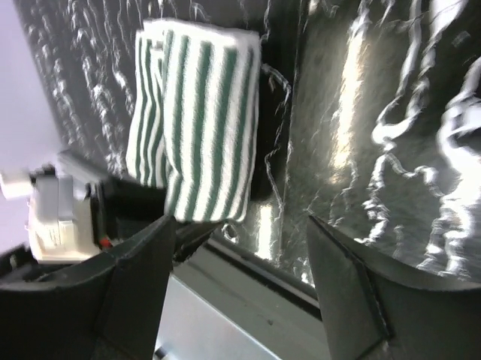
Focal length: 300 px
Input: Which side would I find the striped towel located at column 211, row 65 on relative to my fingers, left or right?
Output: Left
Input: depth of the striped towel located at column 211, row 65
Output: 196 millimeters
